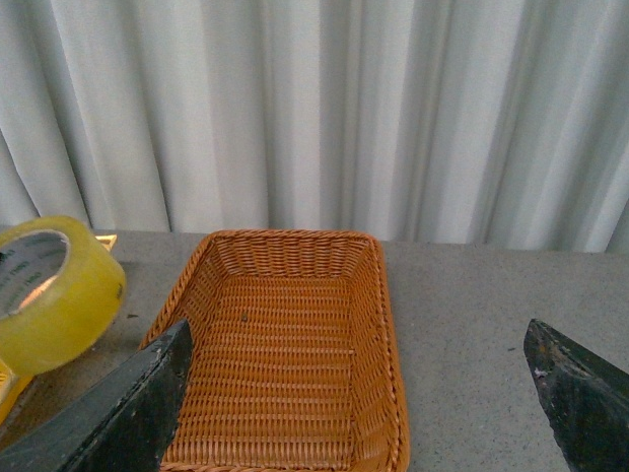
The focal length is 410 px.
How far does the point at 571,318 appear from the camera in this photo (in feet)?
1.698

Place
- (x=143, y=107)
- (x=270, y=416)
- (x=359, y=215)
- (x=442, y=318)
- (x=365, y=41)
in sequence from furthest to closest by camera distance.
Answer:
(x=359, y=215) → (x=143, y=107) → (x=365, y=41) → (x=442, y=318) → (x=270, y=416)

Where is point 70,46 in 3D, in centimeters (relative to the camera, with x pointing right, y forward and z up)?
(-32.5, 53.6, 25.3)

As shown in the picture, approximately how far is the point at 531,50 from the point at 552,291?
0.338 m

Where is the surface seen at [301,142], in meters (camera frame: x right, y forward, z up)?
(-0.019, 0.616, 0.142)

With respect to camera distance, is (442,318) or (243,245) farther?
(243,245)

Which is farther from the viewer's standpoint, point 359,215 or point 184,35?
point 359,215

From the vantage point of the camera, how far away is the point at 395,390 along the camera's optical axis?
0.340 m

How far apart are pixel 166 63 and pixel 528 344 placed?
0.613m

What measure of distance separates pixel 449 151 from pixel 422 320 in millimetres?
272

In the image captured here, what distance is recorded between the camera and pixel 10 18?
1.769ft

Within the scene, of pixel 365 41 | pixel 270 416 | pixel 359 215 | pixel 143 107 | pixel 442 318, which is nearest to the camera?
pixel 270 416

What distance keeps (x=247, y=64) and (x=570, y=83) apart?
443 millimetres

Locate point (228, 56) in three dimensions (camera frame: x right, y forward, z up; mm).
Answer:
(-116, 546, 243)

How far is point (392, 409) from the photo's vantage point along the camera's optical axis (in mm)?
324

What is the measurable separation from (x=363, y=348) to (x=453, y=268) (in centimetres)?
26.1

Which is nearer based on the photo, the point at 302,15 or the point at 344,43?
the point at 302,15

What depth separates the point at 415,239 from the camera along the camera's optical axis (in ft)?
2.374

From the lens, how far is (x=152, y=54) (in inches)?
22.85

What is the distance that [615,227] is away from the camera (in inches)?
25.25

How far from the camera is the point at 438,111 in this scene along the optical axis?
0.612 m

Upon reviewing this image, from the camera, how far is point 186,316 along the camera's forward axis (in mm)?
455

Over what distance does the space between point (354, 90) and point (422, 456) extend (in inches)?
18.90
